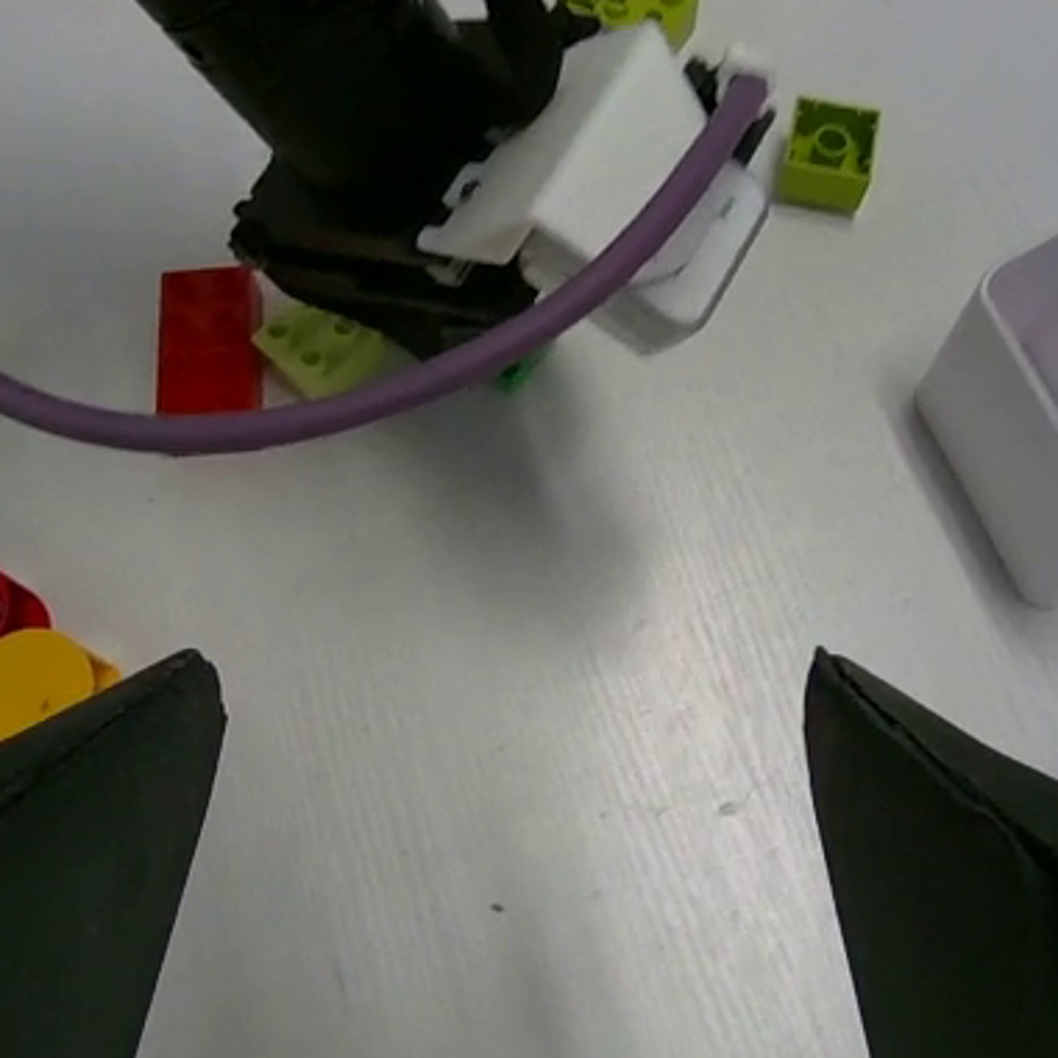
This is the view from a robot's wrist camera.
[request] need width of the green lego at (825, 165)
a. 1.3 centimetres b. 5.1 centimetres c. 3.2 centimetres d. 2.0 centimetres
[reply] c. 3.2 centimetres
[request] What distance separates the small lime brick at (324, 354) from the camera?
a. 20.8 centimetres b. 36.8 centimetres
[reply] b. 36.8 centimetres
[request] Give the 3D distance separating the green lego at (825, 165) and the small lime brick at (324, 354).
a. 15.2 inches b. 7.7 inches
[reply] b. 7.7 inches
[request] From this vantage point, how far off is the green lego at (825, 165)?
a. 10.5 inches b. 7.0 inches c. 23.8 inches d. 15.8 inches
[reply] d. 15.8 inches
